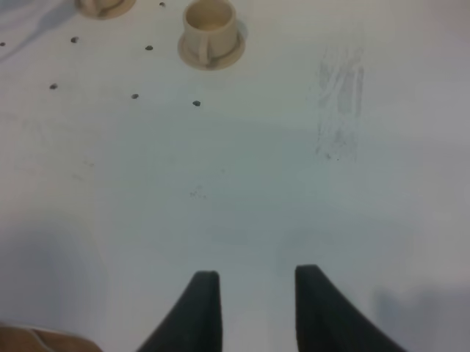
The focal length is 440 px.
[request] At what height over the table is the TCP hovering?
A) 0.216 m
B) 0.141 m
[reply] A
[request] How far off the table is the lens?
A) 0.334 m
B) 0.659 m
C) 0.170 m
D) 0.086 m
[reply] A
